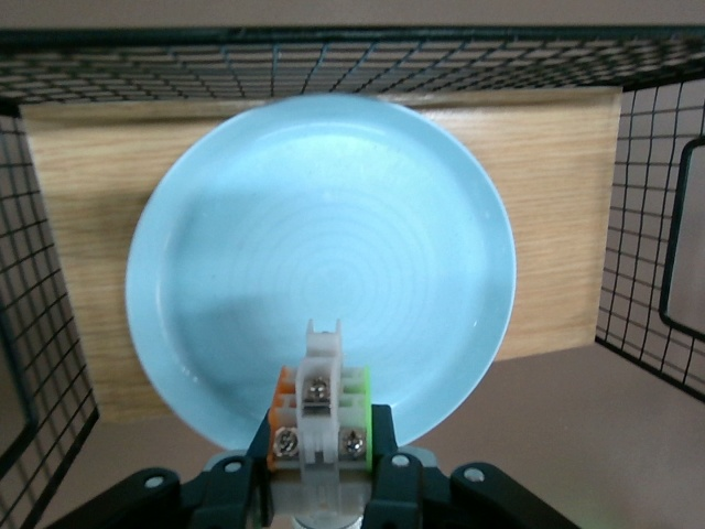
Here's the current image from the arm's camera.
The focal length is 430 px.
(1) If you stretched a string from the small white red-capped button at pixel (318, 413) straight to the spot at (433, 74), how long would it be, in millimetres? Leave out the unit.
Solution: 132
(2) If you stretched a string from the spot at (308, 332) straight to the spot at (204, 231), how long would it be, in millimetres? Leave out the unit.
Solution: 94
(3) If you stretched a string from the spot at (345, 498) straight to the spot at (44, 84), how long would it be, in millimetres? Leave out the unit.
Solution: 162
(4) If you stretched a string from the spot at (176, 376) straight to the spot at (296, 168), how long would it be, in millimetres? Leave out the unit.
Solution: 112
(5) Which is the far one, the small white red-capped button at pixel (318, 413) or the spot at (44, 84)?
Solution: spot at (44, 84)
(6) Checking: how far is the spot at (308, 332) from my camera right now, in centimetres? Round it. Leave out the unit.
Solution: 13
